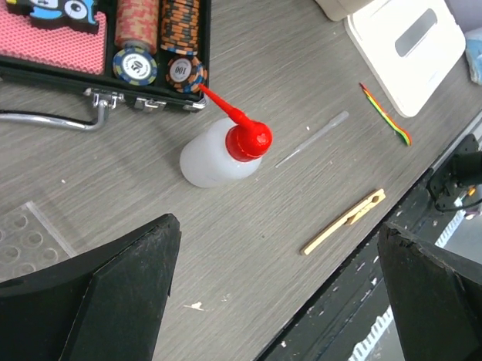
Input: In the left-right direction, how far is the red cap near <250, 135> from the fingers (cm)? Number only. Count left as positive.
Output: +2.4
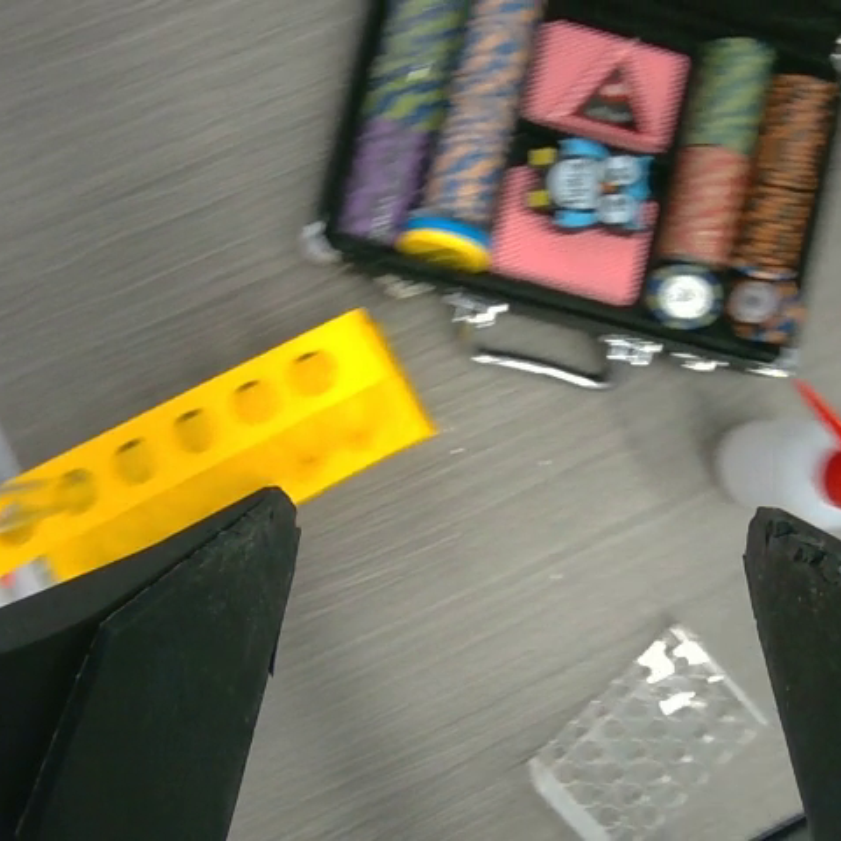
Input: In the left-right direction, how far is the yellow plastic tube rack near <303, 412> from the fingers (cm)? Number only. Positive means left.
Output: +11.1
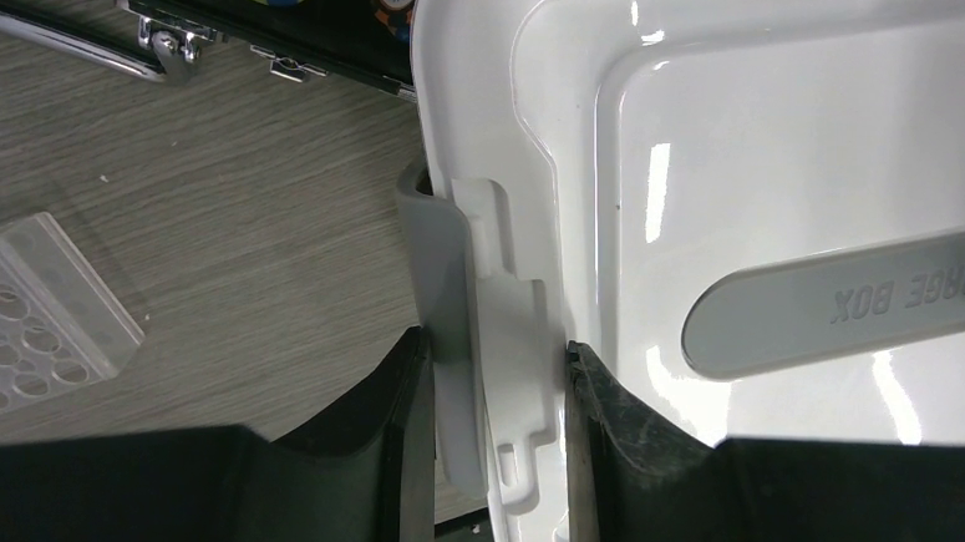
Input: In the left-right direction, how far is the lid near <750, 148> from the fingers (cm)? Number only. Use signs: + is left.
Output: -6.0
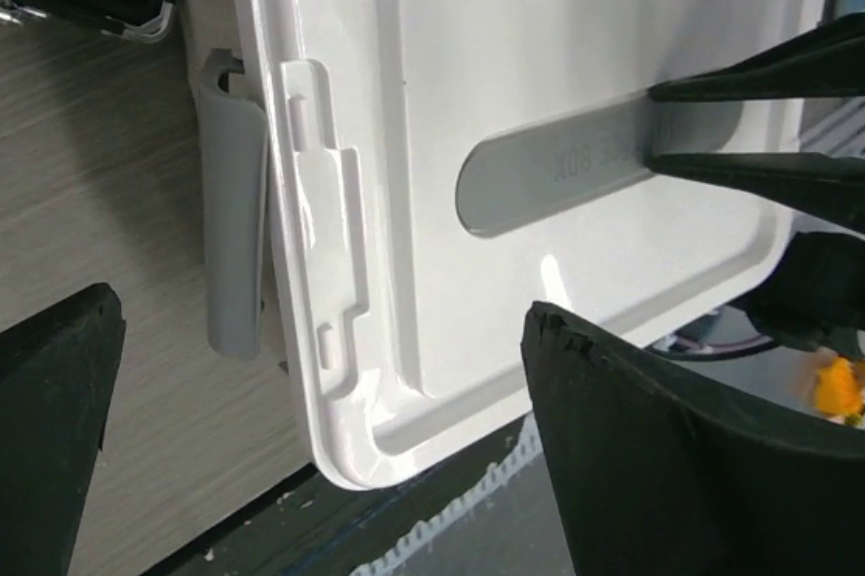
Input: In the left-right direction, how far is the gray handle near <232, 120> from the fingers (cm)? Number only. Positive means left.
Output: +2.5
